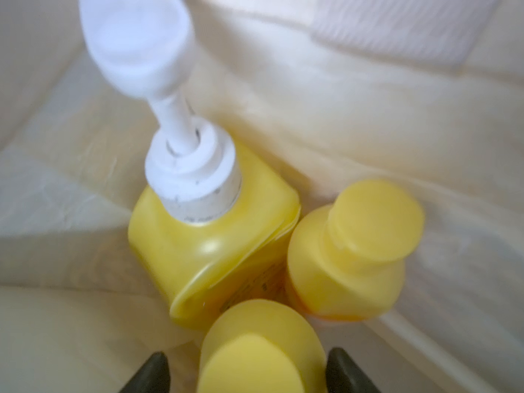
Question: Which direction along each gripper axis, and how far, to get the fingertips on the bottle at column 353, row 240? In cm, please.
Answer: Right: 3.4 centimeters, up: 4.7 centimeters and forward: 0.7 centimeters.

